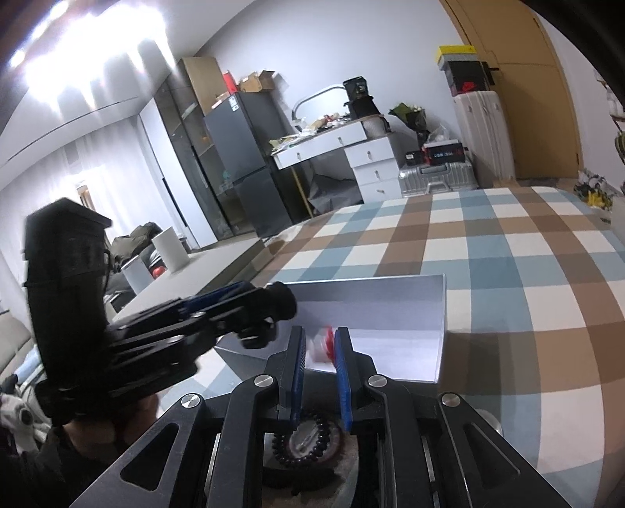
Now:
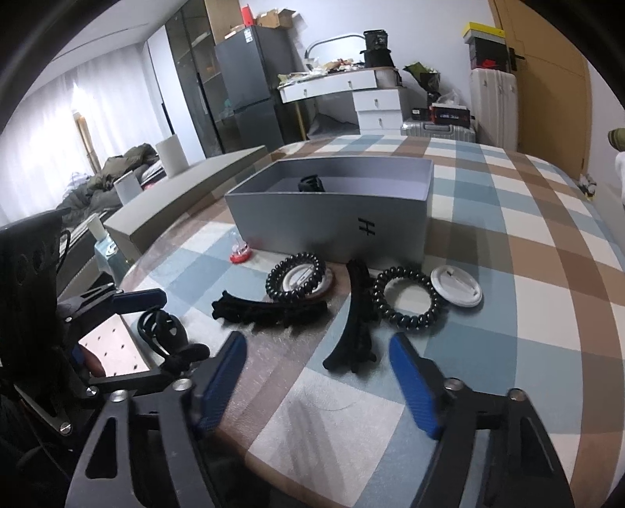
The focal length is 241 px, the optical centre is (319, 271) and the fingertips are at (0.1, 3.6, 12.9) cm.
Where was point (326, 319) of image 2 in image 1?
[335, 486]
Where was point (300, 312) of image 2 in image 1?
[307, 484]
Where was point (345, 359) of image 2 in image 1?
out of view
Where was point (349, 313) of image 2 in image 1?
[358, 479]
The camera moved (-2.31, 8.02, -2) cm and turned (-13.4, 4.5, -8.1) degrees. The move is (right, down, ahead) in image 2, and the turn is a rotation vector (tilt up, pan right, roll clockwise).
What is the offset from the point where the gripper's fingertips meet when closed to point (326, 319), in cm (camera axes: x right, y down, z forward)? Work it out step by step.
In image 1: (335, 486)
Lens distortion: too large to triangulate
Depth by eye ≈ 16.5 cm
Right of the camera = (x - centre x) · depth / focal length = (326 - 319) · 16.5 / 241 = 0.5 cm
Down from the camera = (y - centre y) · depth / focal length = (319 - 271) · 16.5 / 241 = 3.3 cm
Offset = (right, down, depth) - fingertips = (0.5, 3.3, 16.5) - (0.1, 3.6, 12.9) = (0.4, -0.3, 3.6) cm
If I closed now, would that point be between the fingertips? no
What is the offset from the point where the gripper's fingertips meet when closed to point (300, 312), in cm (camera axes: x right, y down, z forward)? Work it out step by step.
In image 1: (307, 484)
Lens distortion: too large to triangulate
Depth by eye ≈ 16.2 cm
Right of the camera = (x - centre x) · depth / focal length = (300 - 319) · 16.2 / 241 = -1.3 cm
Down from the camera = (y - centre y) · depth / focal length = (312 - 271) · 16.2 / 241 = 2.8 cm
Offset = (right, down, depth) - fingertips = (-1.3, 2.8, 16.2) - (0.1, 3.6, 12.9) = (-1.4, -0.8, 3.3) cm
If I closed now, would that point be between the fingertips? no
